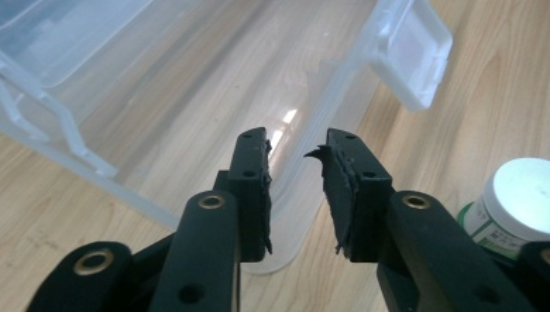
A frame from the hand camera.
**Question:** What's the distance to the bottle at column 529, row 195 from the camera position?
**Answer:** approximately 142 millimetres

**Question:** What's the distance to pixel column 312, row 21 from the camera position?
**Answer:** approximately 329 millimetres

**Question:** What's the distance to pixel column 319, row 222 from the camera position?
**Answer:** approximately 209 millimetres

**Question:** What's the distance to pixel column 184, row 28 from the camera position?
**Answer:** approximately 360 millimetres

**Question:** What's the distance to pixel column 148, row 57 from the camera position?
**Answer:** approximately 342 millimetres

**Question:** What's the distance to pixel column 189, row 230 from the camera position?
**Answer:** approximately 65 millimetres

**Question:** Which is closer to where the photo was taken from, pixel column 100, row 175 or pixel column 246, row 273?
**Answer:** pixel column 246, row 273

